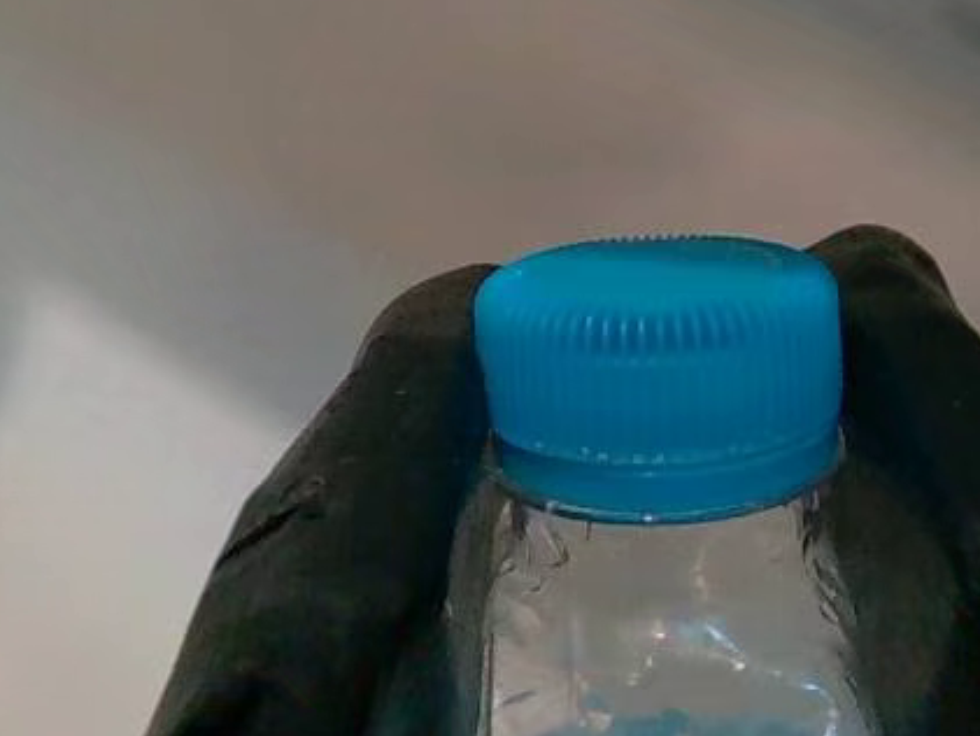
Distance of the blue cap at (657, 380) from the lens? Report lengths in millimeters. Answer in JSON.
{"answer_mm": 71}

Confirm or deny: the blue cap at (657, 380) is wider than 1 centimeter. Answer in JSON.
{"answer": true}

